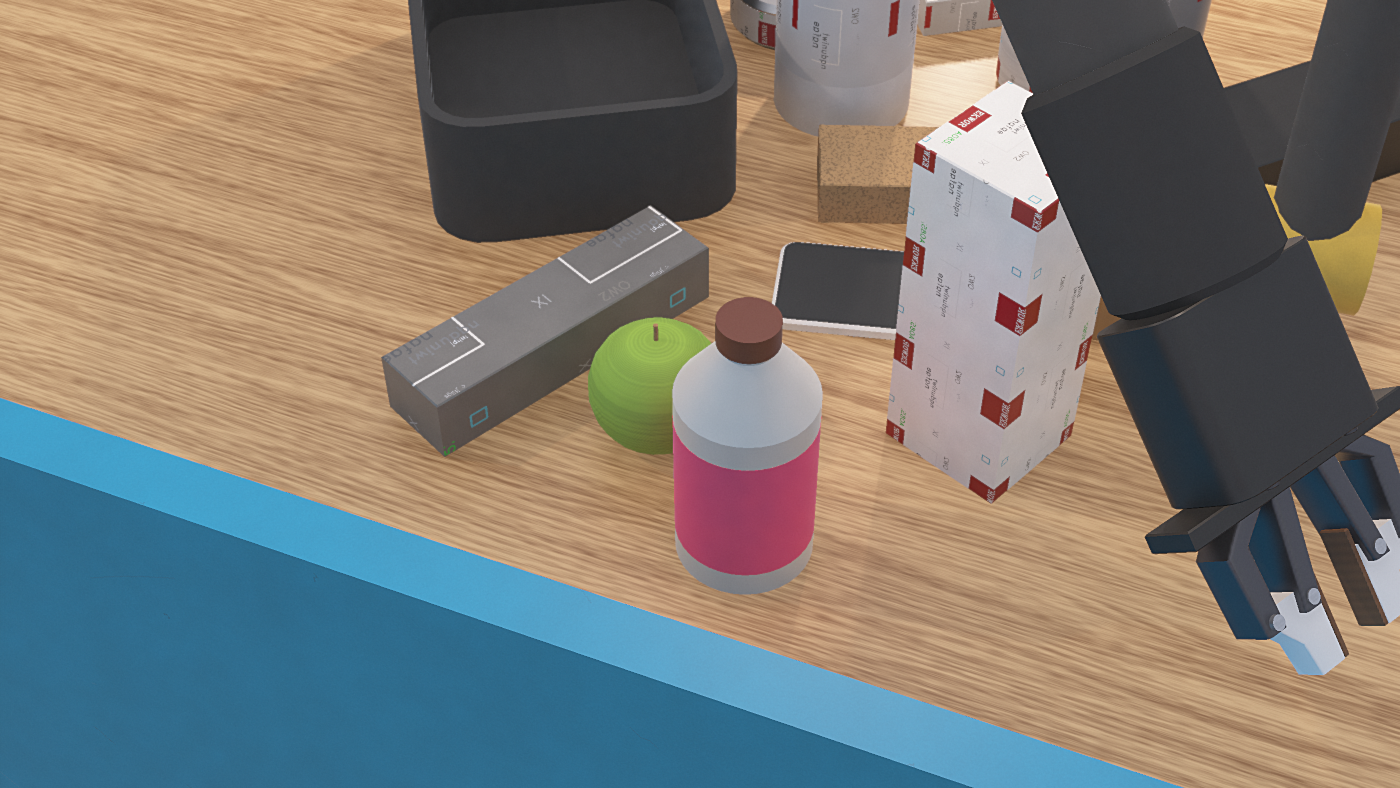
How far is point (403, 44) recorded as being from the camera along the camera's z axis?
121.0 cm

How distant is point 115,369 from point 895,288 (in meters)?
0.438

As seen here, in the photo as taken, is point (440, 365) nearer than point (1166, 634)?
No

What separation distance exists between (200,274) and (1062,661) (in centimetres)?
53.9

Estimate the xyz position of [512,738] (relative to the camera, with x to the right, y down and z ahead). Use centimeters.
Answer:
(-5.5, 10.1, 52.5)

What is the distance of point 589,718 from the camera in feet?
1.643

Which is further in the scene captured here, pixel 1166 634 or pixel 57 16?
pixel 57 16

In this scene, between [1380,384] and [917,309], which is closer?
[917,309]

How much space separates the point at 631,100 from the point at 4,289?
39.9 centimetres

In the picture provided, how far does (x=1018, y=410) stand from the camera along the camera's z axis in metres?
0.881

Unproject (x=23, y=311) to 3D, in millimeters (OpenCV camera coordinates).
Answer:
(-386, -47, 1025)

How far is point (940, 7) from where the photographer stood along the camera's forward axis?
3.938ft

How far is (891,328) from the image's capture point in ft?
3.284

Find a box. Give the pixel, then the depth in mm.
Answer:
(988, 303), 839 mm

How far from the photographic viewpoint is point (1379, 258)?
41.48 inches

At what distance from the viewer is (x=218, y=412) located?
0.968 meters

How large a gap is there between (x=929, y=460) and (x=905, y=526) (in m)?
0.046

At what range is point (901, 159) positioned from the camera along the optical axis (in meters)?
1.073
